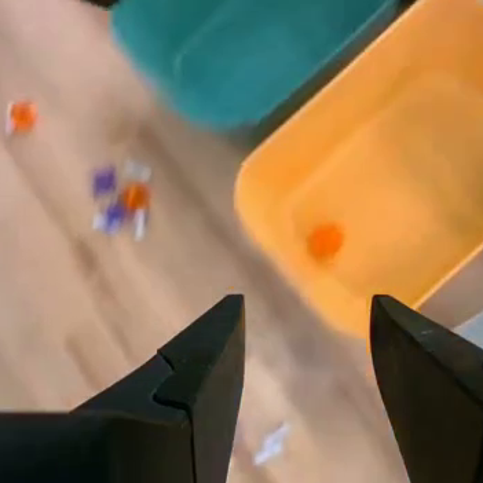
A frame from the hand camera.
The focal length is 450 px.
Scanning sideways across the image, starting from which edge, left or right, would the orange bin at pixel [460, 119] turn up later?
[a] right
[b] left
[b] left
Would turning the camera to the left make the orange bin at pixel [460, 119] drift toward the edge of the frame?
[a] no
[b] yes
[b] yes
